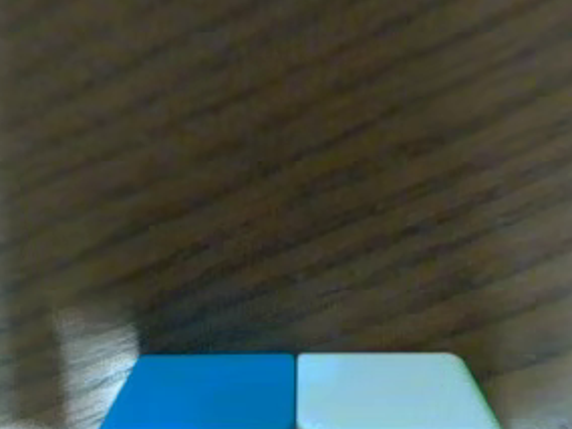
### Looking at this photo, what's the depth of the spot at pixel column 291, row 256 (inches)? Number only.
3.8

### Looking at this photo, what's the depth of the spot at pixel column 319, row 174 (inches)? Number only.
3.7

### Looking at this photo, what's the depth of the spot at pixel column 268, row 349 (inches)? Number only.
4.0

### Looking at this photo, what's the depth of the spot at pixel column 75, row 381 (inches)? Number only.
4.0

### Looking at this photo, what's the depth of the spot at pixel column 190, row 260 (inches)? Number only.
3.9

